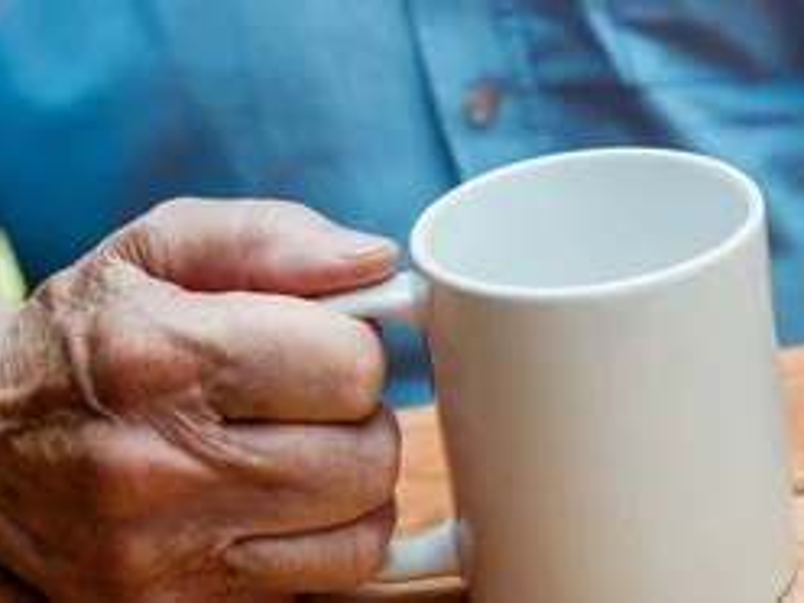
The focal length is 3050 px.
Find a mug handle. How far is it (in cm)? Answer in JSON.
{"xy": [445, 533], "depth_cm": 73.7}
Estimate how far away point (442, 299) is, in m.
0.677
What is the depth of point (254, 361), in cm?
69.3
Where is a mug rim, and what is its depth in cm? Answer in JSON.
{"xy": [591, 286], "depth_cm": 66.7}
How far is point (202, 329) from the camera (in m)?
0.696
